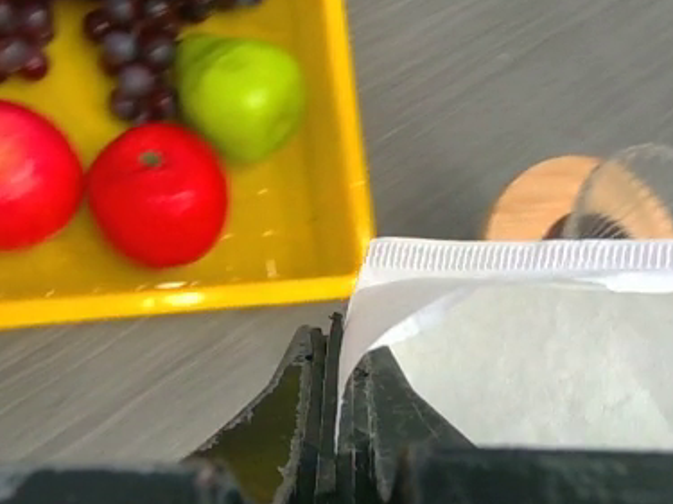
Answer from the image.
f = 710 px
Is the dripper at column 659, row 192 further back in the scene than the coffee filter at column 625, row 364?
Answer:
yes
